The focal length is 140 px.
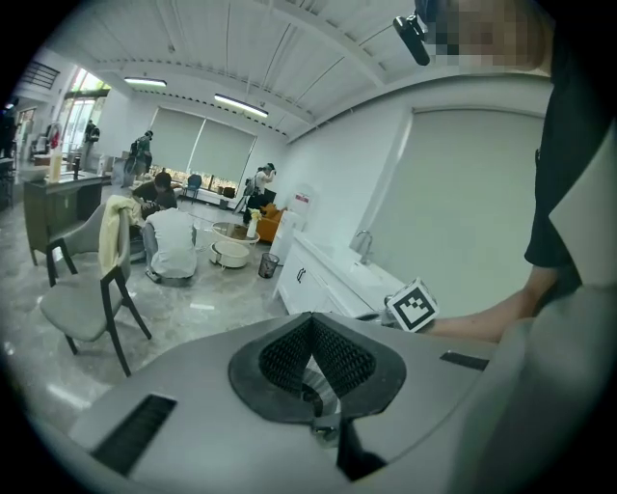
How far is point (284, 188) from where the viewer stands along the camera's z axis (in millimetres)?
3752

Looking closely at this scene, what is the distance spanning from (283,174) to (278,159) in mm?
975

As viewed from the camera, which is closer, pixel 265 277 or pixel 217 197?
pixel 265 277

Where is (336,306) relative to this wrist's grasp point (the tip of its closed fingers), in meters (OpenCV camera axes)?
(0.145, 0.309, 0.693)

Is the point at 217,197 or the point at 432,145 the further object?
the point at 217,197

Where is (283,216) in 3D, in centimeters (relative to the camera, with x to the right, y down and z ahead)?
(-42.9, -44.3, 229.3)

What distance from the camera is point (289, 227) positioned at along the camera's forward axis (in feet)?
7.320

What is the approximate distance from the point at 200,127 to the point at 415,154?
19.225 ft

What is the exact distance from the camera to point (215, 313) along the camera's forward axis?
1070 millimetres

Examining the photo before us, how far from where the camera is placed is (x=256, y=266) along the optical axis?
2.094 meters

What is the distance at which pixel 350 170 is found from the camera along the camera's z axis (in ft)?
5.608

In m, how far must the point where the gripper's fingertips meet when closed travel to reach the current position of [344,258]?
1.265

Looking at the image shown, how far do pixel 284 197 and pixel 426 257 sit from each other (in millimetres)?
3327

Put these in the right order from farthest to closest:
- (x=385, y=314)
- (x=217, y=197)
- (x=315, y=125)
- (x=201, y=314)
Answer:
(x=217, y=197)
(x=315, y=125)
(x=201, y=314)
(x=385, y=314)

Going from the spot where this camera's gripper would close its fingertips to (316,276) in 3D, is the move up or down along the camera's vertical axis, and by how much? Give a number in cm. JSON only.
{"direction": "down", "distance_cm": 17.8}

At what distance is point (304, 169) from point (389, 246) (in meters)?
2.526

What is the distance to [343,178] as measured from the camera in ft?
5.877

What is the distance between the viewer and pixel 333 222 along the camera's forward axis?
70.36 inches

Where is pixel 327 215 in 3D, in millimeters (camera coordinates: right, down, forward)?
(222, -381, 1911)

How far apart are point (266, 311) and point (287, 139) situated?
539.3 cm

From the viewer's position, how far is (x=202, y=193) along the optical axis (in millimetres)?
4074

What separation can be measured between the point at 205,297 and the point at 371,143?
2467 mm

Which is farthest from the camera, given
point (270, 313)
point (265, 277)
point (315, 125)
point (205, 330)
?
point (315, 125)

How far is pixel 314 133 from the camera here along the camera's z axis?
3002 millimetres

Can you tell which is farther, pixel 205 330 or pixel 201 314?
pixel 201 314

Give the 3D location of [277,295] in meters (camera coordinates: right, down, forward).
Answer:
(-0.385, 0.594, 1.599)

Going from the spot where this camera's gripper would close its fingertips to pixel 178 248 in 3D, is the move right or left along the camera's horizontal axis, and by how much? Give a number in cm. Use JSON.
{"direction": "left", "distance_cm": 111.8}
